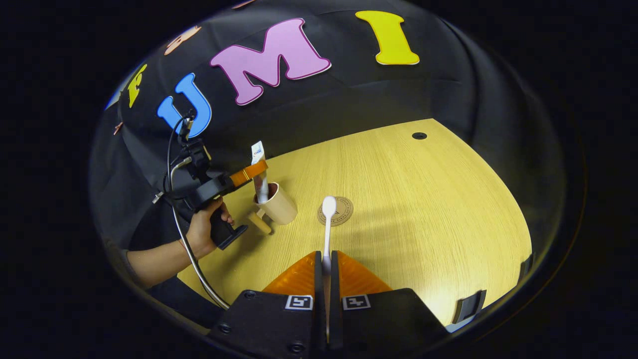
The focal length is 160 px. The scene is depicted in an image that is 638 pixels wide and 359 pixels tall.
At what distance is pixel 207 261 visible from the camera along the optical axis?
39.2 cm

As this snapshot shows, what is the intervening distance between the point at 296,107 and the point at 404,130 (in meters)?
0.419

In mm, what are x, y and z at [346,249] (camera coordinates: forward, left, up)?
(293, -52, -146)

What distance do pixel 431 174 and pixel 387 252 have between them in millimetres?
251

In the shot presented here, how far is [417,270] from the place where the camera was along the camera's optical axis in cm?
20.0

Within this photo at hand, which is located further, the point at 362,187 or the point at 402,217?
the point at 362,187

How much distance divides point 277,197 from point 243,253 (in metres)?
0.216

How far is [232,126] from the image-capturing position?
0.549 meters

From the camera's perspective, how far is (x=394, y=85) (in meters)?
0.429

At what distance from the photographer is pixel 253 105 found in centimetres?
48.7

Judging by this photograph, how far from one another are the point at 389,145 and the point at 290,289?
0.531 metres

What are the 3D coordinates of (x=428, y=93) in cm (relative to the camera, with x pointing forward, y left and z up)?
(42.5, -42.9, 40.7)

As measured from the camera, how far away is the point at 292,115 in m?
0.543

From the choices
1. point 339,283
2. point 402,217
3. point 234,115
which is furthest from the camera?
point 234,115

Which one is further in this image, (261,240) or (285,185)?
(285,185)

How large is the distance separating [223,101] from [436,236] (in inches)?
30.54

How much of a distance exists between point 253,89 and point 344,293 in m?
0.620

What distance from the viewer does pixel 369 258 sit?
0.259 metres

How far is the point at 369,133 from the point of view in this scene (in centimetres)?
59.3

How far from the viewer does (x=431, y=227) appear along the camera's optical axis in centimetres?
24.8

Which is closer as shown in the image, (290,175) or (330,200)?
(330,200)

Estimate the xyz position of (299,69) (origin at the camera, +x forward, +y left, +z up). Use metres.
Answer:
(0.387, 0.067, 0.419)

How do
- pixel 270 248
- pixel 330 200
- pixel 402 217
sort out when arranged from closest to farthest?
pixel 330 200
pixel 402 217
pixel 270 248
